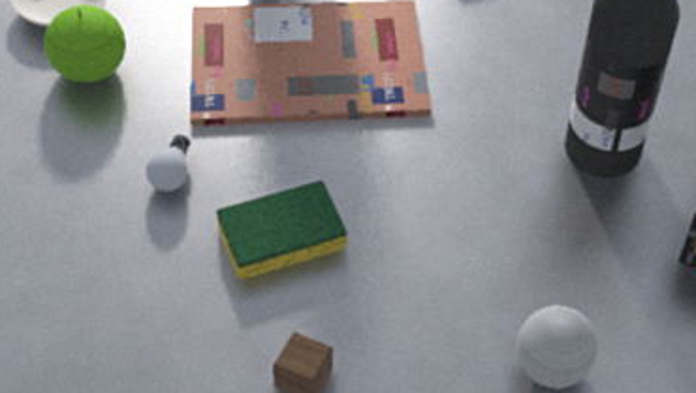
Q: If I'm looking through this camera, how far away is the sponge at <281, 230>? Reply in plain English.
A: The sponge at <281, 230> lies at roughly 1135 millimetres from the camera.
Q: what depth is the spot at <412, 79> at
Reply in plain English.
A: As far as I can tell, the spot at <412, 79> is 1273 millimetres from the camera.
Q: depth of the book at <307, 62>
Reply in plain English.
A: The z-distance from the camera to the book at <307, 62> is 1286 millimetres.
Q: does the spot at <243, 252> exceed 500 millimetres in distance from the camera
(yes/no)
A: Yes.
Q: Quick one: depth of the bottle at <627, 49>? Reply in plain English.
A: The camera sees the bottle at <627, 49> at a depth of 1075 millimetres.
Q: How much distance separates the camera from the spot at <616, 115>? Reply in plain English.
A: The camera is separated from the spot at <616, 115> by 1139 millimetres.
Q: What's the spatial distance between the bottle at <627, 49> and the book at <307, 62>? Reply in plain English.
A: The real-world distance between the bottle at <627, 49> and the book at <307, 62> is approximately 349 millimetres.
